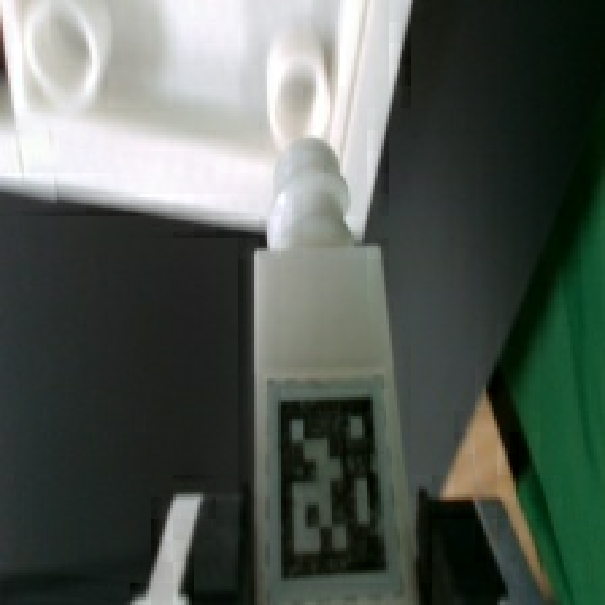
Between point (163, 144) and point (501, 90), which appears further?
point (501, 90)

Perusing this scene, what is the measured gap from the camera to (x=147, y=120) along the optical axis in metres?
0.226

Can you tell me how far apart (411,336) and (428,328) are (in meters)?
0.013

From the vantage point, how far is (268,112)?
0.237m

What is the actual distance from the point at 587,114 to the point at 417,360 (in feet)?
0.509

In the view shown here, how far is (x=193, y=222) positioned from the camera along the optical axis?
0.934ft

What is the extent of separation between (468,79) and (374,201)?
7.1 centimetres

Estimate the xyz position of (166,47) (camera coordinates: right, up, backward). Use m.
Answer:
(-0.077, 0.078, -0.236)

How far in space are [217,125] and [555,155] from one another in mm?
223

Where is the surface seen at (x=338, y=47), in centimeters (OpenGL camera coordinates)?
(1.7, 7.3, -22.1)

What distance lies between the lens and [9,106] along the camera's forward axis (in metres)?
0.228

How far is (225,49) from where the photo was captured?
23.9cm

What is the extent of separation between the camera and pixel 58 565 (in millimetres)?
441

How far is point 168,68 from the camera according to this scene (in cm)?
23.8

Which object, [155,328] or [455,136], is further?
[155,328]

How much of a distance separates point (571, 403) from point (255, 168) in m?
0.349

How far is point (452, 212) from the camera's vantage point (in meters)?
0.299

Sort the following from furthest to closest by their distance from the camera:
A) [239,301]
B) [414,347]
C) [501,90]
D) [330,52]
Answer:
[414,347], [239,301], [501,90], [330,52]

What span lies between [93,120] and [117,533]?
0.282 metres

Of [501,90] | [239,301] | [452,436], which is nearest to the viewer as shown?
[501,90]

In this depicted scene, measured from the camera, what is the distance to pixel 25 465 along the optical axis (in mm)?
371

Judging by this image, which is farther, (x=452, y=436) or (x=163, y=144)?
(x=452, y=436)

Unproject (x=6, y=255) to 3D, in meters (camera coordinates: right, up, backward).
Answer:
(-0.199, 0.016, -0.283)
